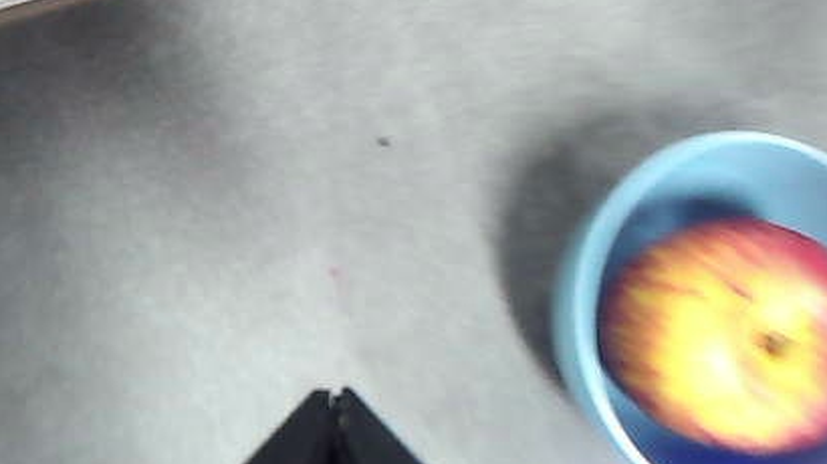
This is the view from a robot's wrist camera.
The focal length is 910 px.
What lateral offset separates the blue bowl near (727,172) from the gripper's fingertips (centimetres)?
13.2 cm right.
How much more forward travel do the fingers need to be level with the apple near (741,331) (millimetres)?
~125 mm.
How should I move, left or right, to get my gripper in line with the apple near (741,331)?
Right.
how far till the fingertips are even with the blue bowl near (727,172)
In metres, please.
~0.179 m.
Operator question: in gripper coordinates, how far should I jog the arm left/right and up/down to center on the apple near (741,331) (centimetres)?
11.9 cm right and 4.9 cm down.
